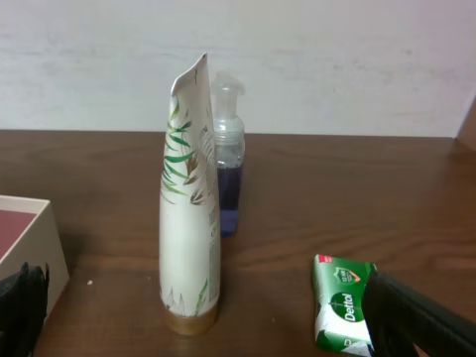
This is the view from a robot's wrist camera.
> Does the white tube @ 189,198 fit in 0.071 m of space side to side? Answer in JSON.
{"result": true}
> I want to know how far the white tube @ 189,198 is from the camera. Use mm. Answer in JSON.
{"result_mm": 199}
